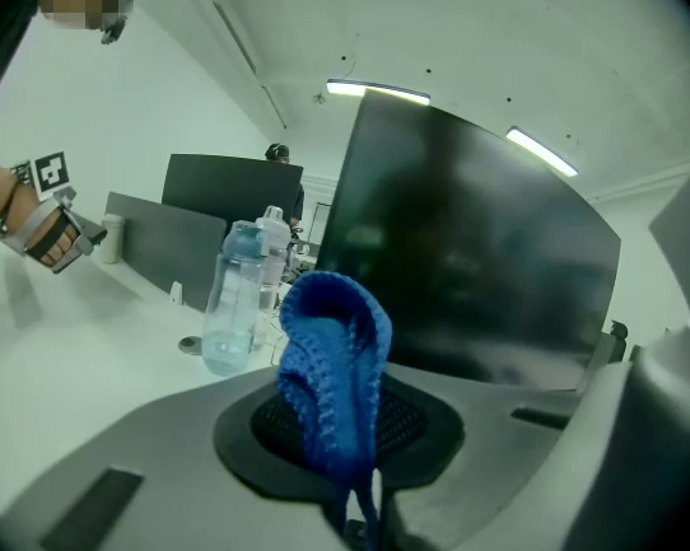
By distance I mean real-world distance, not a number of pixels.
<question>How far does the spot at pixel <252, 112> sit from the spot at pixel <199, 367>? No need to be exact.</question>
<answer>Approx. 325 cm.</answer>
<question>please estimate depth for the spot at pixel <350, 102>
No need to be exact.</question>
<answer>Approx. 230 cm.</answer>
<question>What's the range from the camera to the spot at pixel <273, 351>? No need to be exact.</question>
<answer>Approx. 39 cm.</answer>
